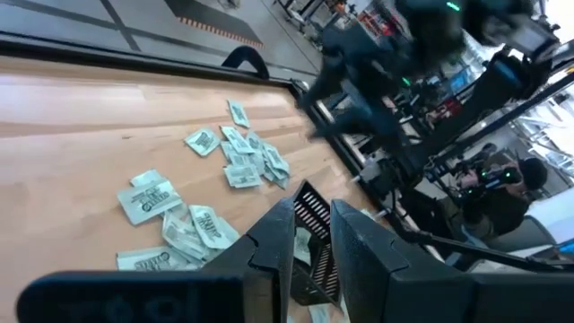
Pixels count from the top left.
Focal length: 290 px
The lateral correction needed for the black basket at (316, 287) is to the right.
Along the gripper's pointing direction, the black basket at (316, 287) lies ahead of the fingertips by 16.0 cm.
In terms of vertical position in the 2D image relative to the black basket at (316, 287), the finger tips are further up.
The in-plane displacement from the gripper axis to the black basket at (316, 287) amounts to 2.0 cm right and 18.4 cm down.
